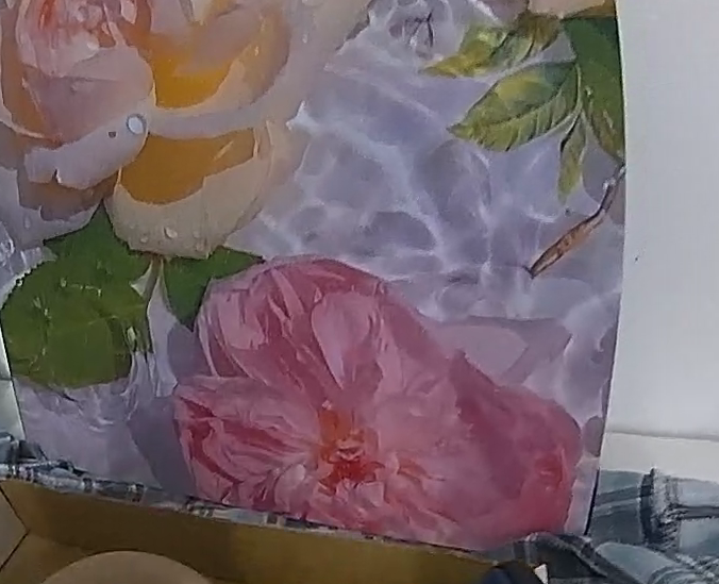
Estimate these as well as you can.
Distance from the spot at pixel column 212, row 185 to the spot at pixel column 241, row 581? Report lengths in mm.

159

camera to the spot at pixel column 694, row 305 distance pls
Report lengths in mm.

277

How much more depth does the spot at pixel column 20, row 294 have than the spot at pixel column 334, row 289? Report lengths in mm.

49

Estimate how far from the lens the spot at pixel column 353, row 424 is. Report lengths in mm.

261

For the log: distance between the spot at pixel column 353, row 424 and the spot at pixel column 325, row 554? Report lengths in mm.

56

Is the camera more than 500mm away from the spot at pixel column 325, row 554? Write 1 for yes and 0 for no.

0

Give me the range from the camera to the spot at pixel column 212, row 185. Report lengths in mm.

251

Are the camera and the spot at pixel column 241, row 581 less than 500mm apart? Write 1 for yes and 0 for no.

1

